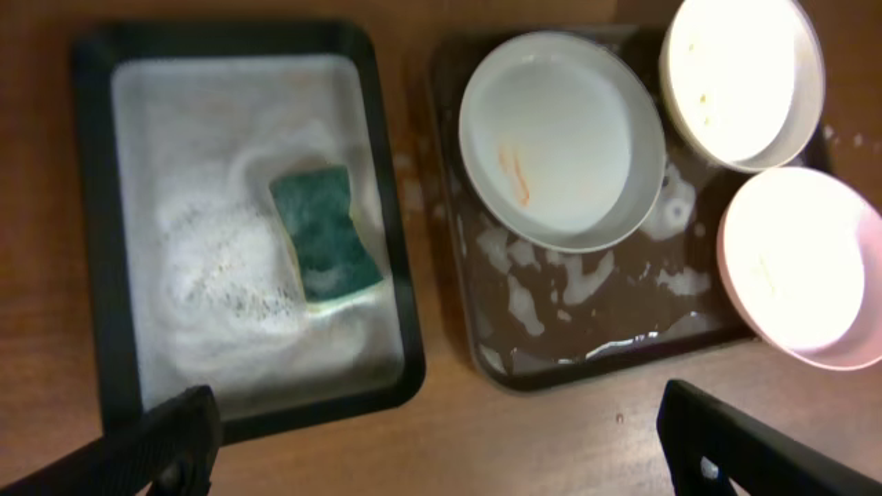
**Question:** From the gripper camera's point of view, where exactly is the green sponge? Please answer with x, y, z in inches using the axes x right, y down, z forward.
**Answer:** (-3.5, -1.4, 11.8)

